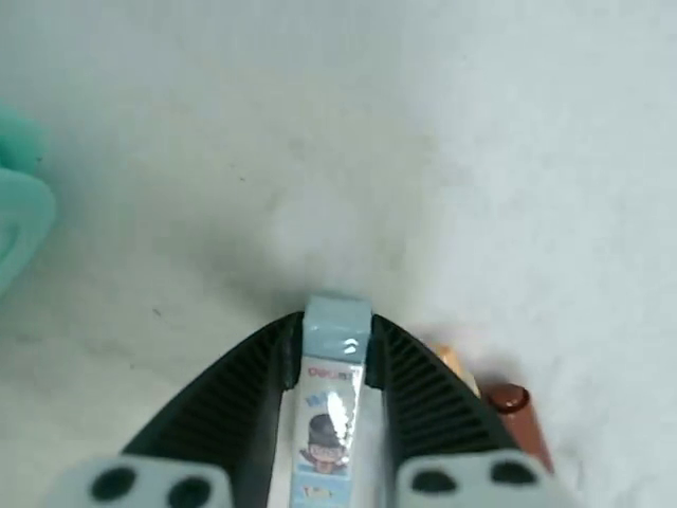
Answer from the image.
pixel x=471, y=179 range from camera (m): 0.13
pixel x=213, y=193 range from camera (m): 0.13
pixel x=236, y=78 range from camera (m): 0.12
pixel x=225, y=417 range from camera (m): 0.09
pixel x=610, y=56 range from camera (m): 0.12
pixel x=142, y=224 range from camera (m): 0.13
